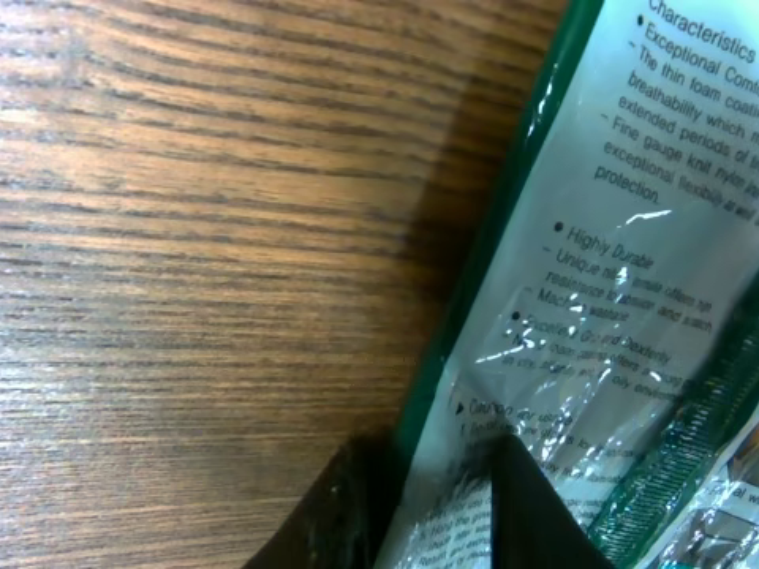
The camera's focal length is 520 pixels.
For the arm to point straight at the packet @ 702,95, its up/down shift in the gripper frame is 64mm up.
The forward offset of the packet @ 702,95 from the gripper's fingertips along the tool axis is 15mm.
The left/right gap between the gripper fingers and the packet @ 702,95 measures 44mm to the right.
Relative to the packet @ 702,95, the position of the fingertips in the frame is lower.
